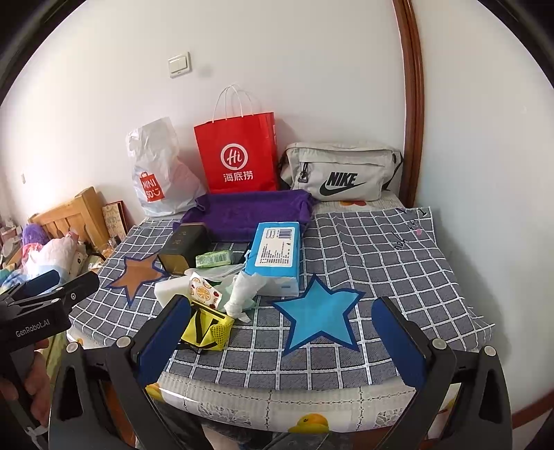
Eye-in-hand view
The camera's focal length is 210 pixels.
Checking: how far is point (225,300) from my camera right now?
It's about 34.2 cm away.

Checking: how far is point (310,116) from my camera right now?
It's about 63.1 cm away.

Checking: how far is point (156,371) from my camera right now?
It's about 6.3 cm away.

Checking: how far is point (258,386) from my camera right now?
It's about 23.6 cm away.

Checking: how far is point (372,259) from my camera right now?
It's about 41.4 cm away.

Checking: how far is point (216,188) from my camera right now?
It's about 67.3 cm away.

